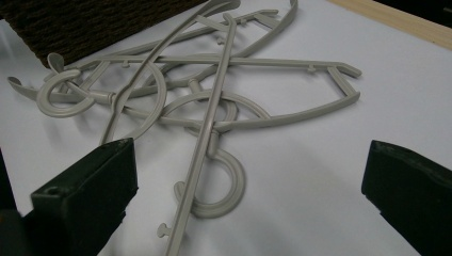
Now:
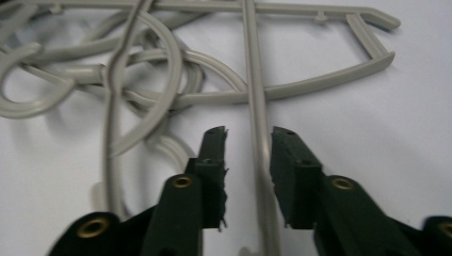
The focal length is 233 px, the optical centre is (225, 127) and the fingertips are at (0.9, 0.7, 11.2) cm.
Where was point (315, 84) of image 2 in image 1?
[312, 113]
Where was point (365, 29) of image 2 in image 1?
[340, 76]
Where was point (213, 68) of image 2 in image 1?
[244, 104]
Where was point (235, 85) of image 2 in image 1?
[261, 115]
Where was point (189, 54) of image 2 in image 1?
[226, 95]
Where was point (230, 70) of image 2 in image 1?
[256, 105]
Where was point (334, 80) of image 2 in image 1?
[325, 110]
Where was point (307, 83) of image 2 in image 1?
[308, 112]
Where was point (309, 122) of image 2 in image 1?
[311, 137]
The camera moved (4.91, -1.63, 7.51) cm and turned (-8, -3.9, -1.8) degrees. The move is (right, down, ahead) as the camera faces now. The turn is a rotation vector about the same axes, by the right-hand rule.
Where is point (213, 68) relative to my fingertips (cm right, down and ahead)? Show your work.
Match in image 1: (244, 104)
Lens distortion: small
Without the rotation = (244, 104) rotated by (8, 3.9, 1.8) degrees = (262, 71)
Shift in x = 262 - 213 = 49 px
Pixels from centre = 262 - 225 = 37 px
Depth = (focal length * move right - pixels from centre * move ahead) / shift = (233 * 4.91 - 37 * 7.51) / 49 = (1144.03 - 277.87) / 49 = 866.16 / 49 = 17.7 cm
Right of the camera = (x - centre x) * depth / focal length = (213 - 225) * 17.7 / 233 = -0.9 cm
Down from the camera = (y - centre y) * depth / focal length = (68 - 127) * 17.7 / 233 = -4.5 cm
From the fingertips = (right, down, depth) - fingertips = (-0.9, -4.5, 17.7) - (0.9, 0.7, 11.2) = (-1.8, -5.2, 6.5) cm
Between the fingers? no
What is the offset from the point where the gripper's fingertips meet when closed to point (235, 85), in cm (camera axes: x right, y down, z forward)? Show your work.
Match in image 1: (261, 115)
Lens distortion: small
Without the rotation = (261, 115) rotated by (8, 3.9, 1.8) degrees = (279, 83)
Shift in x = 279 - 235 = 44 px
Pixels from centre = 279 - 225 = 54 px
Depth = (focal length * move right - pixels from centre * move ahead) / shift = (233 * 4.91 - 54 * 7.51) / 44 = (1144.03 - 405.54) / 44 = 738.49 / 44 = 16.8 cm
Right of the camera = (x - centre x) * depth / focal length = (235 - 225) * 16.8 / 233 = 0.7 cm
Down from the camera = (y - centre y) * depth / focal length = (85 - 127) * 16.8 / 233 = -3.0 cm
From the fingertips = (right, down, depth) - fingertips = (0.7, -3.0, 16.8) - (0.9, 0.7, 11.2) = (-0.2, -3.7, 5.6) cm
Between the fingers? no
